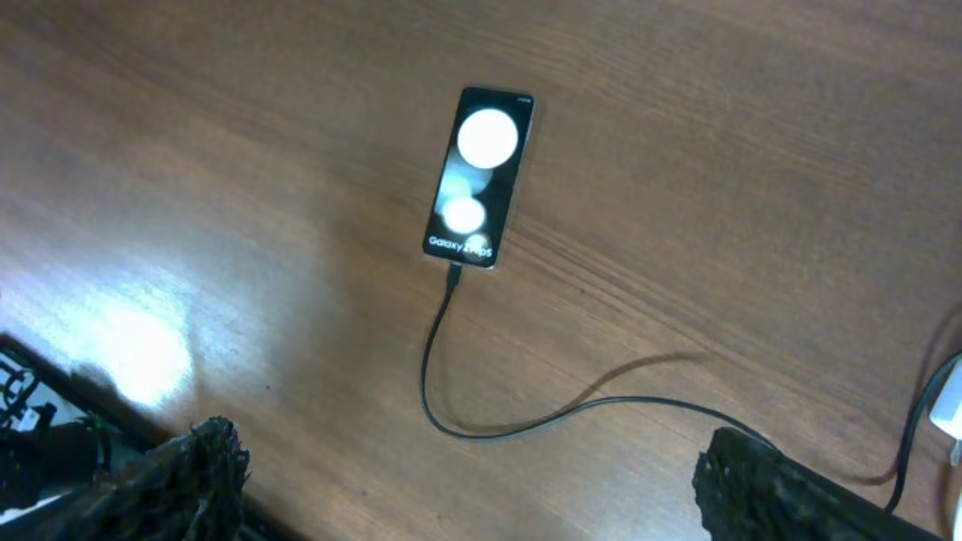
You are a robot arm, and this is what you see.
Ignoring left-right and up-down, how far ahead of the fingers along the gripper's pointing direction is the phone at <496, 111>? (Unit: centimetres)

Approximately 40.6 centimetres.

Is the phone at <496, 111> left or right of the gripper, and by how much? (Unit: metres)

0.016 metres to the right or so.

